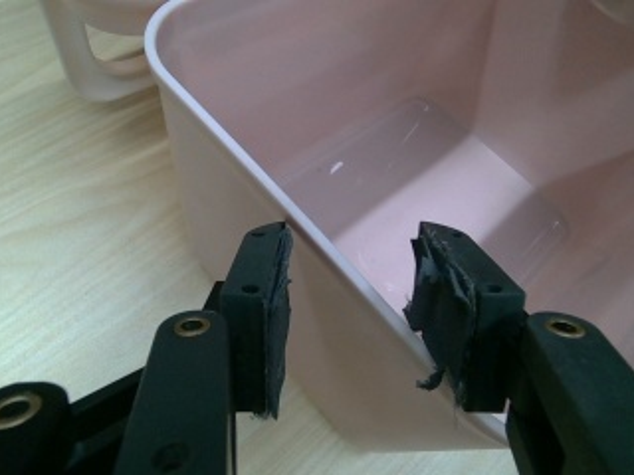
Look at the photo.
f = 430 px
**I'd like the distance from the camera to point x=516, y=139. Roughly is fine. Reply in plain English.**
The distance between the lens and point x=516, y=139 is 28 cm.

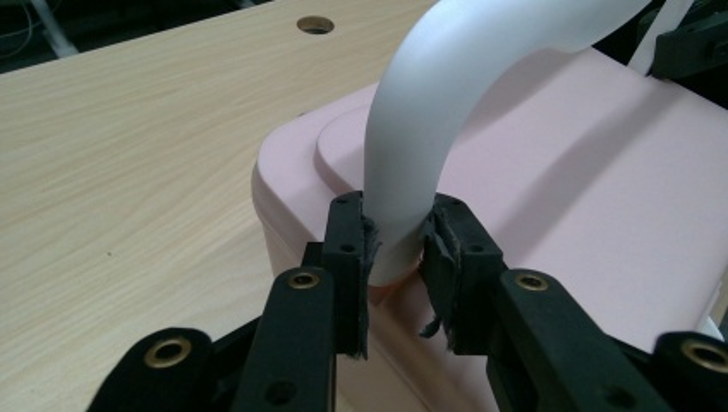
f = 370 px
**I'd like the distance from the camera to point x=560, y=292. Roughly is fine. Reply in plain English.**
The distance between the lens and point x=560, y=292 is 7 cm.

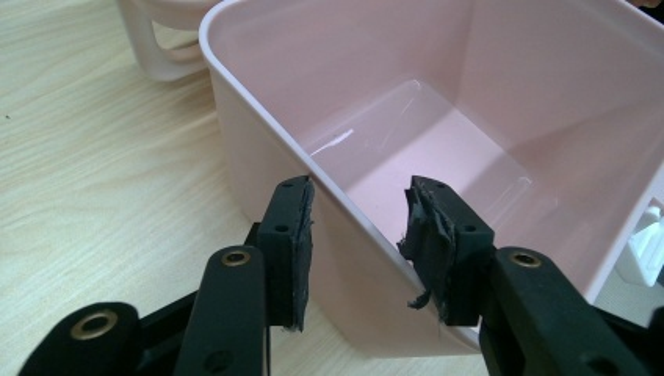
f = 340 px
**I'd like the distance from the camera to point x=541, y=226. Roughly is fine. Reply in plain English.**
The distance between the lens and point x=541, y=226 is 26 cm.

